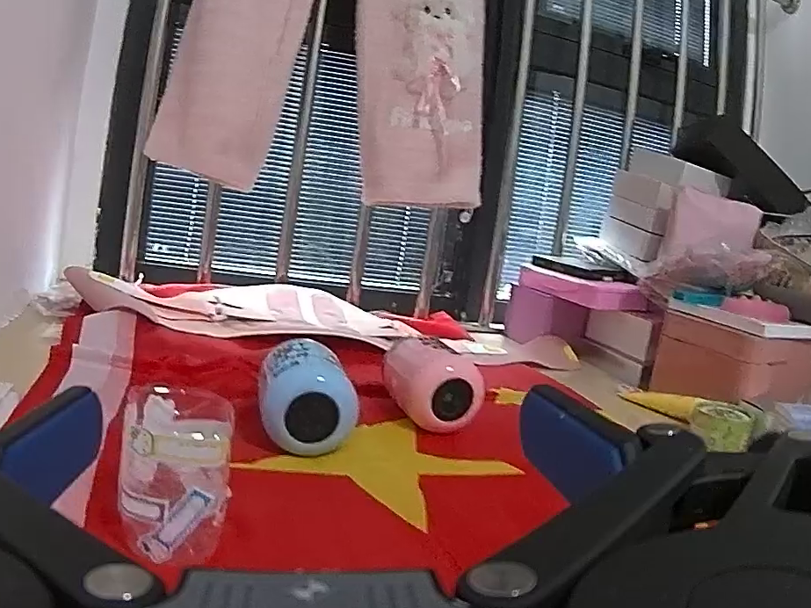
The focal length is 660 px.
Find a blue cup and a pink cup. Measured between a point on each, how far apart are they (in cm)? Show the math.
Blue cup: at (307, 406), depth ~ 52.4 cm
Pink cup: at (434, 382), depth ~ 61.3 cm
Difference in the image plane ~ 12.1 cm
Depth difference = 61.3 - 52.4 = 8.9 cm
Distance = sqrt(difference in the image plane**2 + depth difference**2) = sqrt(12.1**2 + 8.9**2) = 15.0 cm
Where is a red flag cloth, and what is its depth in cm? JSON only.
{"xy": [362, 510], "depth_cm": 44.4}
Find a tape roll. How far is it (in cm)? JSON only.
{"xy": [727, 426], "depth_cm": 61.1}
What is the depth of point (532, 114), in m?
1.262
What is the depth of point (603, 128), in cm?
125.7
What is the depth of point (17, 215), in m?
0.809
